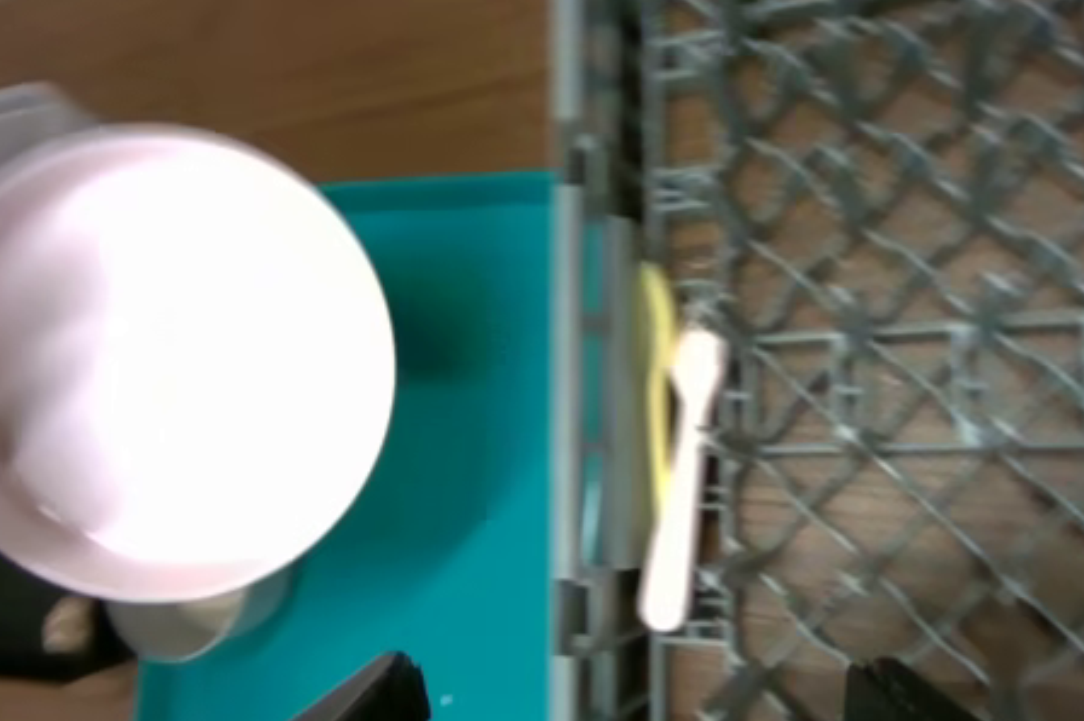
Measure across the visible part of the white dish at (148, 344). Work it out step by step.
Physical size ≈ 18.8 cm
Opposite edges: (55, 144), (250, 581)
Apparent size = √((250 − 55)² + (581 − 144)²) = 479 px
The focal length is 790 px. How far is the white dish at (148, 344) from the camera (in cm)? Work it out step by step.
Distance = focal length × physical size / apparent size = 790 × 18.8 / 479 = 31.0 cm
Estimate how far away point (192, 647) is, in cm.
45.6
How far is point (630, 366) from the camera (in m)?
0.359
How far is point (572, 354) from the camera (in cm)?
31.6
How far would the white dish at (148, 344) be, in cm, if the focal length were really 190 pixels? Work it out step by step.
Distance = focal length × physical size / apparent size = 190 × 18.8 / 479 = 7.5 cm
